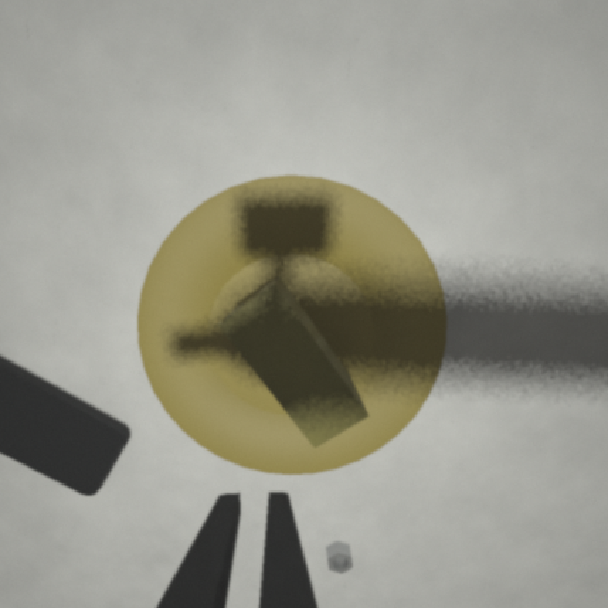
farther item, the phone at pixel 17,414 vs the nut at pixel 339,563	The nut
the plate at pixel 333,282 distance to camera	19.7 centimeters
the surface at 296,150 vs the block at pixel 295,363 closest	The block at pixel 295,363
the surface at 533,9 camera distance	18.5 centimeters
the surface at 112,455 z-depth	20.4 centimeters
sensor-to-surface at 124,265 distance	19.4 centimeters
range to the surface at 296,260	19.4 centimeters
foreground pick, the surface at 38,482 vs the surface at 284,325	The surface at 284,325
